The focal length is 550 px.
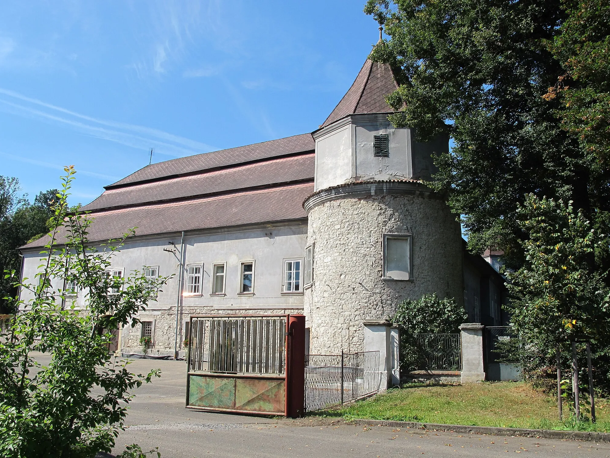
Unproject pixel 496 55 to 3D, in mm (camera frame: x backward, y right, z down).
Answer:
(-17331, 6017, -5438)

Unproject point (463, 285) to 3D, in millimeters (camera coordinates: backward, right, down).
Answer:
(-21722, 6248, 2225)

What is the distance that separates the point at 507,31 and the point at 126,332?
23.6 metres

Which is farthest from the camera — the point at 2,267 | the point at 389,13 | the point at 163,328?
the point at 2,267

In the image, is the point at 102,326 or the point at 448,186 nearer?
the point at 102,326

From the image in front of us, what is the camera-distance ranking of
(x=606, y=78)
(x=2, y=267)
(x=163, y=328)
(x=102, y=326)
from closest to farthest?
(x=102, y=326) < (x=606, y=78) < (x=163, y=328) < (x=2, y=267)

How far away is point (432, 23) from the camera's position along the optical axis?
19.1 meters

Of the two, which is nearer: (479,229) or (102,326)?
(102,326)

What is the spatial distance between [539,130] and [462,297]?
281 inches

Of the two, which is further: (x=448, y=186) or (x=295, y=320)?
(x=448, y=186)

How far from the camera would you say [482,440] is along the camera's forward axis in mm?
9103

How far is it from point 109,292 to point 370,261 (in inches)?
556

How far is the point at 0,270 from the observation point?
5070 centimetres

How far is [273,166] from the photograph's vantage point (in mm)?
31182

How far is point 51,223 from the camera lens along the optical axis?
5.85 metres

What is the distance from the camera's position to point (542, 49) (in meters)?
17.0

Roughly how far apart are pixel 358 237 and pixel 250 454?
1242cm

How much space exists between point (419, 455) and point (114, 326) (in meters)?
4.86

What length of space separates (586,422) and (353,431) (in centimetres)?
414

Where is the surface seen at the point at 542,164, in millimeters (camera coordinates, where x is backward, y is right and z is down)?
(-16694, 7176, -1958)

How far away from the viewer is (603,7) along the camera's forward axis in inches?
574

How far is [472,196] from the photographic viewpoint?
17595mm

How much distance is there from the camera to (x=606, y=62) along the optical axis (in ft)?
46.1
